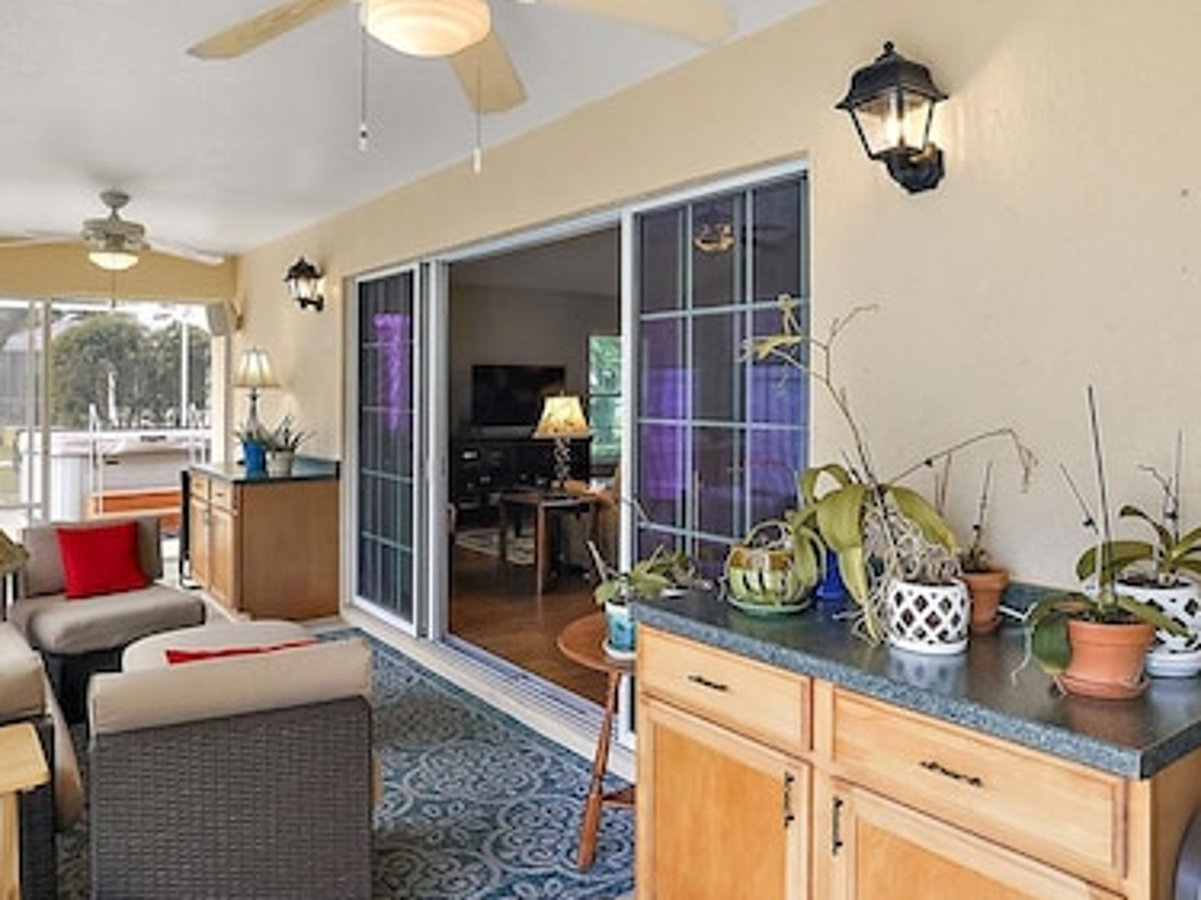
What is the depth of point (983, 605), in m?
2.146
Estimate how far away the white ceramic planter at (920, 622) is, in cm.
196.5
